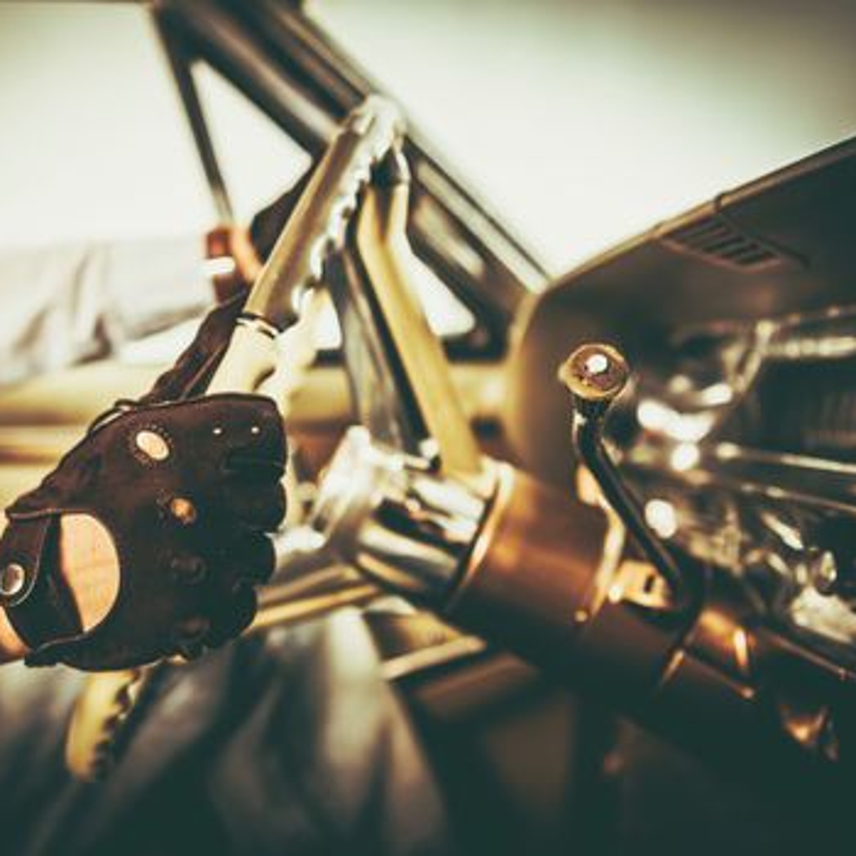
[request] Wider than 8 centimetres? I mean the brown leather driving glove at pixel column 152, row 519.
[reply] Yes.
[request] Quick check: how far is the brown leather driving glove at pixel column 152, row 519 from the glove strap at pixel column 33, row 585?
[reply] Approximately 5.9 centimetres.
[request] Depth of the brown leather driving glove at pixel column 152, row 519 from the viewer?
[reply] Approximately 32.5 centimetres.
